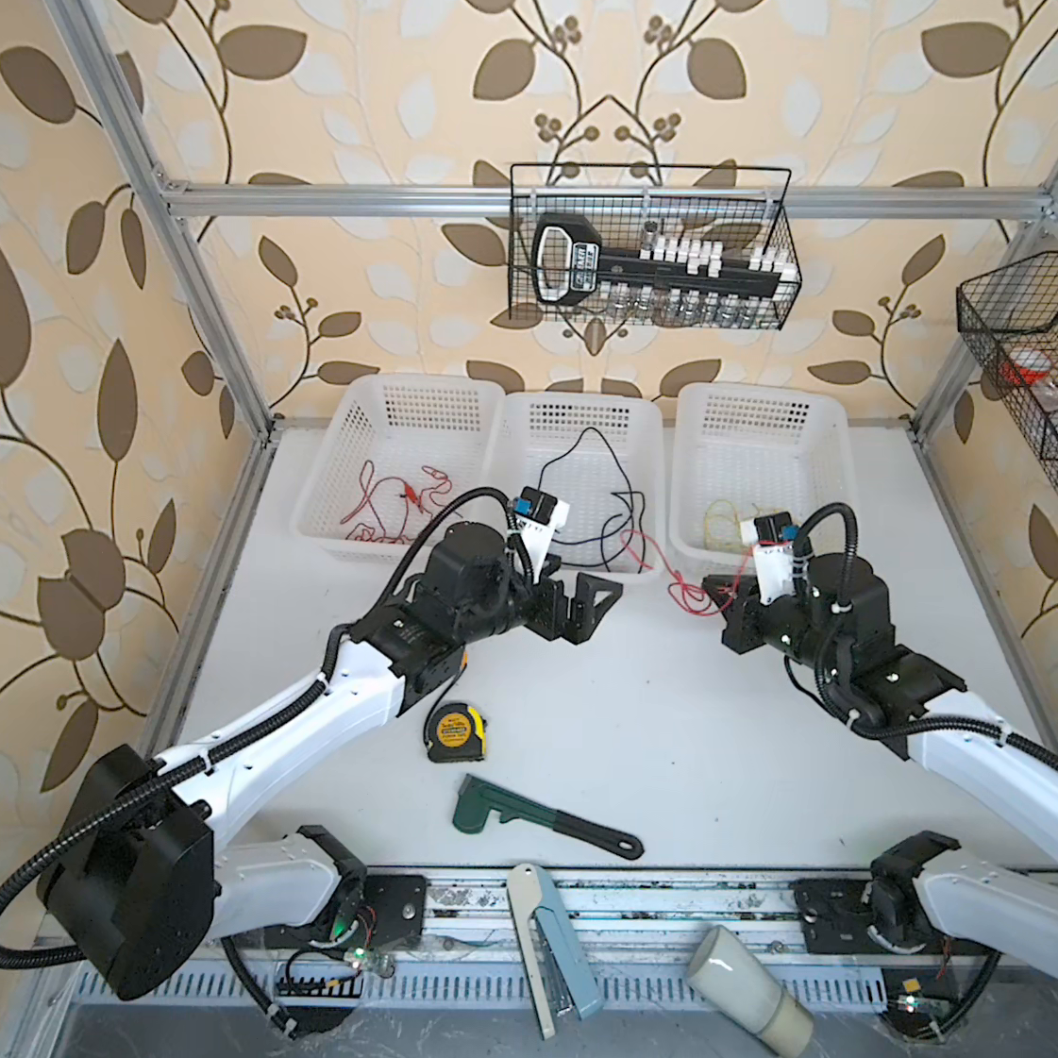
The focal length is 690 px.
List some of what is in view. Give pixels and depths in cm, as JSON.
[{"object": "black socket set holder", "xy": [571, 260], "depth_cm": 85.3}, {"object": "yellow black tape measure", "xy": [459, 732], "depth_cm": 85.2}, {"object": "green black pipe wrench", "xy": [480, 800], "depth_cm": 81.8}, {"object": "red item in wire basket", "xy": [1025, 368], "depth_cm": 81.8}, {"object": "beige cylindrical roll", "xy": [719, 968], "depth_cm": 67.1}]
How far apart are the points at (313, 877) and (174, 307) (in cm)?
81.2
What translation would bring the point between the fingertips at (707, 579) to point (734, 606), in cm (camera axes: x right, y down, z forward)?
0.4, 1.5, -10.5
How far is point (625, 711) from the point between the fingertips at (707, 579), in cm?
22.2
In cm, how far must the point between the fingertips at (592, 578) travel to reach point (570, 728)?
22.4
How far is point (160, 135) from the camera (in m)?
0.886
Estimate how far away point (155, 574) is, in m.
0.962
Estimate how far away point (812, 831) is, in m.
0.807
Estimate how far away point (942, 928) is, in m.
0.621
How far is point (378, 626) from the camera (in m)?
0.597
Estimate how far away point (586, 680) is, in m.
0.934
